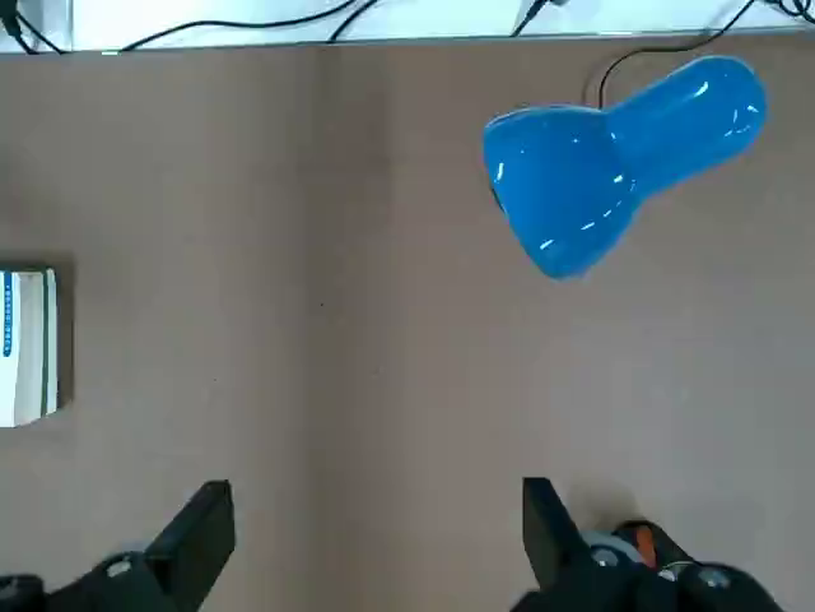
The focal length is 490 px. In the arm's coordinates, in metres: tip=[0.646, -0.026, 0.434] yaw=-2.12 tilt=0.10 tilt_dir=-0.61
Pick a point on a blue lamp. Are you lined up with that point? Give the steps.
Blue lamp: pixel (573, 168)
Where the gripper would land: (401, 350)
Gap right in the image ≈ 0.096 m
Gap up in the image ≈ 0.124 m
Image right, in the arm's axes = (cos(yaw), sin(yaw)) = (cos(-2.12), sin(-2.12)) = (-0.522, -0.853)
Image up, in the arm's axes = (-sin(yaw), cos(yaw)) = (0.853, -0.522)
Move = gap right * image right + gap up * image up = 0.096 * (-0.522, -0.853) + 0.124 * (0.853, -0.522) = (0.056, -0.147) m
Target = tip + move = (0.646, -0.026) + (0.056, -0.147) = (0.702, -0.173) m
Length of the move = sqrt(0.056^2 + (-0.147)^2) = 0.157 m
Lined up (within 0.02 m)? 0.157 >= 0.02, so no
